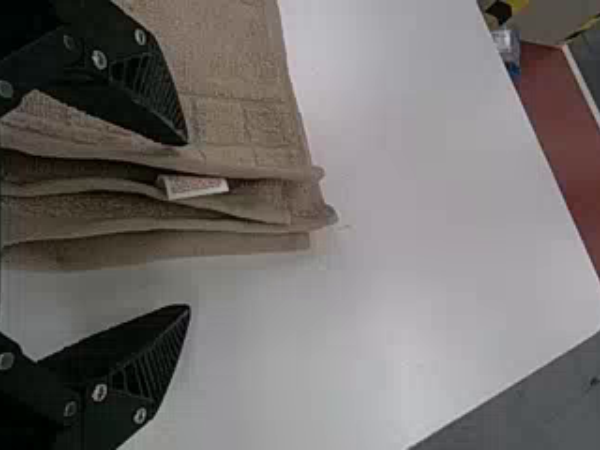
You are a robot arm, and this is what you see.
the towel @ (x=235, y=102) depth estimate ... 9.5 in
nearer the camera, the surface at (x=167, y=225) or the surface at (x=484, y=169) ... the surface at (x=167, y=225)
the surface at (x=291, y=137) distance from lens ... 9.7 in
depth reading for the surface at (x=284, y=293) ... 9.1 in
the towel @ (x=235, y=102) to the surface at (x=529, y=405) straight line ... 61.7 in
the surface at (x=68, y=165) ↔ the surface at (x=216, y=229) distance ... 2.7 in
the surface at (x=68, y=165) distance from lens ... 7.3 in
